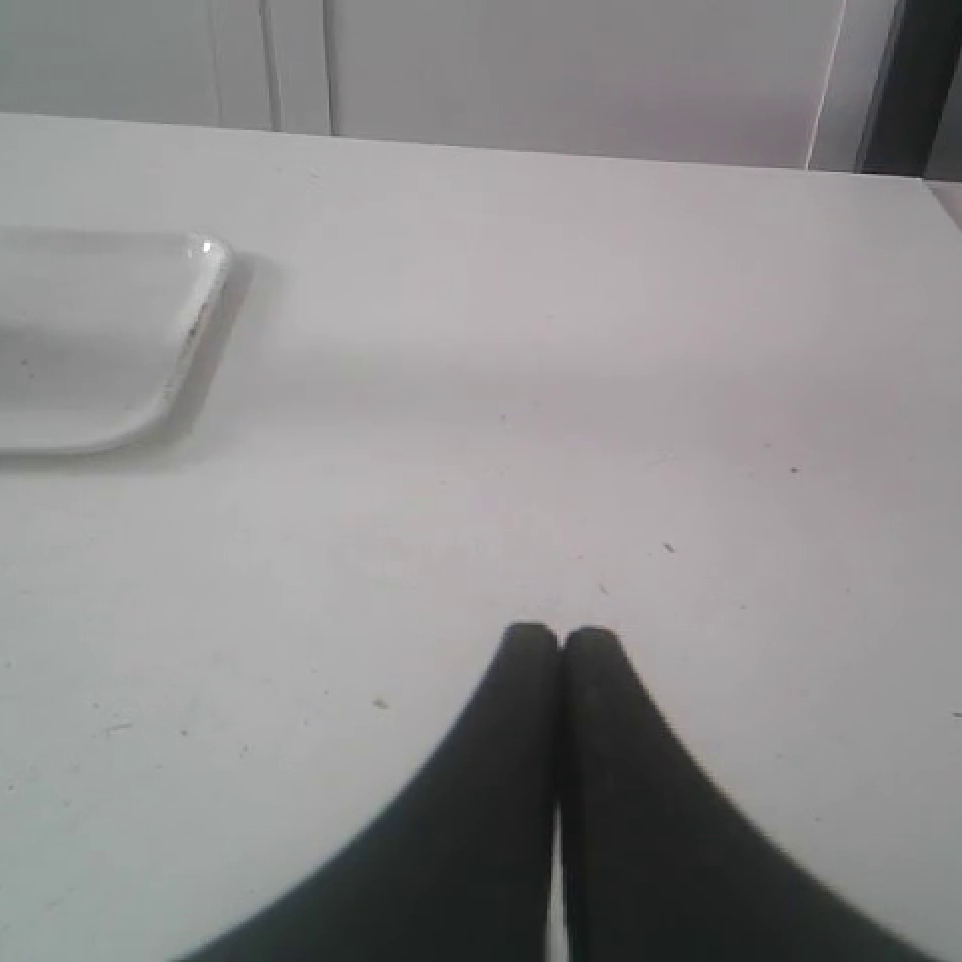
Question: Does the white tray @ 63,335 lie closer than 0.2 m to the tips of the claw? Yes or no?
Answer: no

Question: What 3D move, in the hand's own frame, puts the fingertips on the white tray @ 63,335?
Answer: left by 0.223 m, down by 0.044 m, forward by 0.343 m

